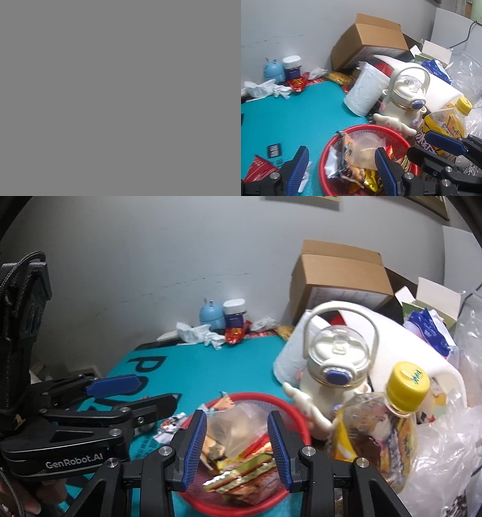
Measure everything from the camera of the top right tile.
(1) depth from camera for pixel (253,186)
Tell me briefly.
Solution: Pixel (253,186) sits about 0.049 m away.
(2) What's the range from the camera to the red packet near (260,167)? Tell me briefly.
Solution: 0.169 m or so.
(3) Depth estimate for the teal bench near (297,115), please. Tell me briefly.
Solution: Approximately 0.354 m.
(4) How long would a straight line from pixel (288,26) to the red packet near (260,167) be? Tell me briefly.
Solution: Somewhere around 0.473 m.
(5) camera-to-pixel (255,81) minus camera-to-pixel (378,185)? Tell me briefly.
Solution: It's 0.230 m deeper.
